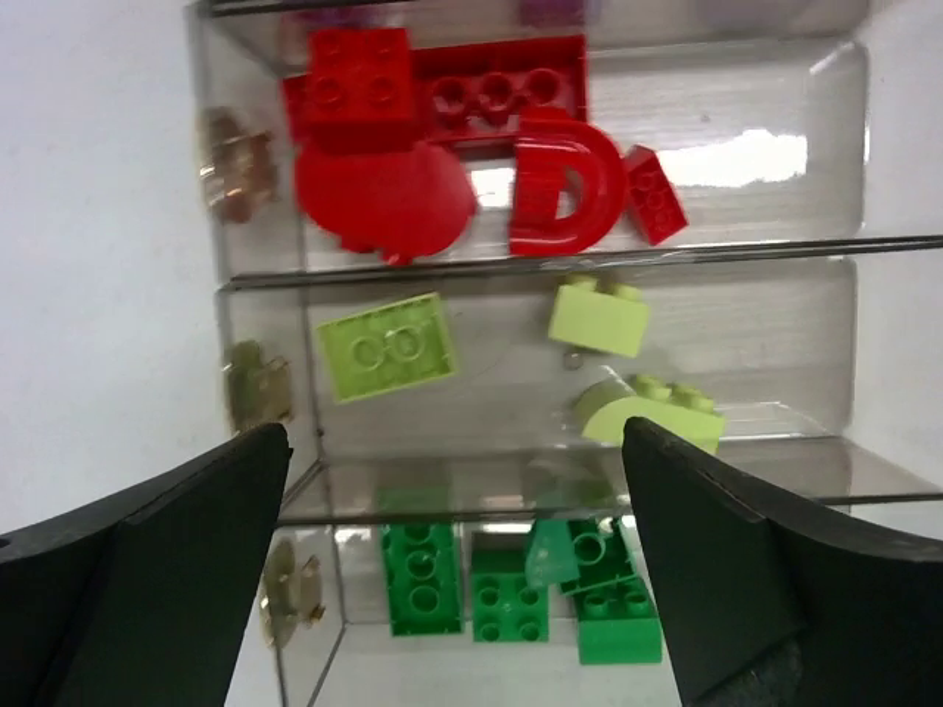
Operator: Project the centers of the small red lego near (361, 95) and the dark green lego near (509, 610) onto the image's horizontal axis. Which end of the resulting interval, left or right, comes from the small red lego near (361, 95)?
Robot: left
Operator: After swapping the positions of the dark green lego near (509, 610) and the small red lego near (361, 95) in an editor, which side of the dark green lego near (509, 610) is the small red lego near (361, 95) on, right or left?
Robot: right
